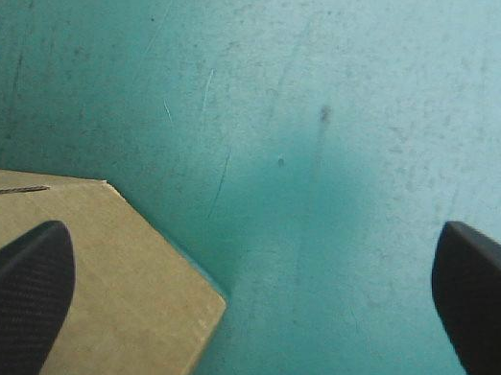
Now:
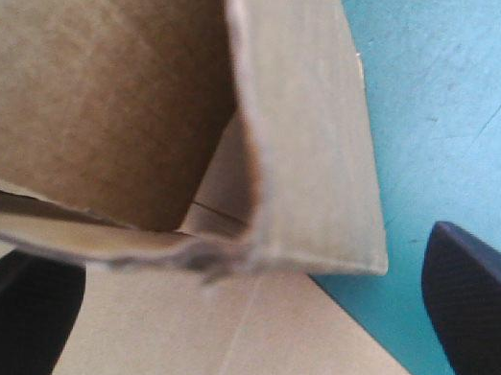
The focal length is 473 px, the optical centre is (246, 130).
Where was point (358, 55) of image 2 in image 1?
[107, 178]
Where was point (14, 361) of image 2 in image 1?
on the gripper
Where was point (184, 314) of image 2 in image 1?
out of view
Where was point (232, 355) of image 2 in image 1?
out of view
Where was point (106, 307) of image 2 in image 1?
out of view
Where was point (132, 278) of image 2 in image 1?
out of view
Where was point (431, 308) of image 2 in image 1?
on the gripper
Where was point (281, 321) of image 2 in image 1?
out of view
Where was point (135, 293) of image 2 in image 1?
out of view
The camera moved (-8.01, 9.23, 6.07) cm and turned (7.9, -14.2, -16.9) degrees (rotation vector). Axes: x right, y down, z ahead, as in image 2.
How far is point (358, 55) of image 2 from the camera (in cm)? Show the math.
In image 1: (107, 178)
Lens distortion: small
With the camera's turn undone = (107, 178) rotated by (-7.9, 14.2, 16.9) degrees = (208, 216)
Shift in y = 216 - 55 = 161 px
Pixels from centre = 216 - 130 = 86 px
Depth = (focal length * move down - pixels from centre * move ahead) / shift = (473 * 9.23 - 86 * 6.07) / 161 = (4365.79 - 522.02) / 161 = 3843.77 / 161 = 23.9 cm
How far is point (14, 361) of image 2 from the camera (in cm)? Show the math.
In image 1: it moves with the camera, so can't triangulate
Depth by eye ~ 9.0 cm
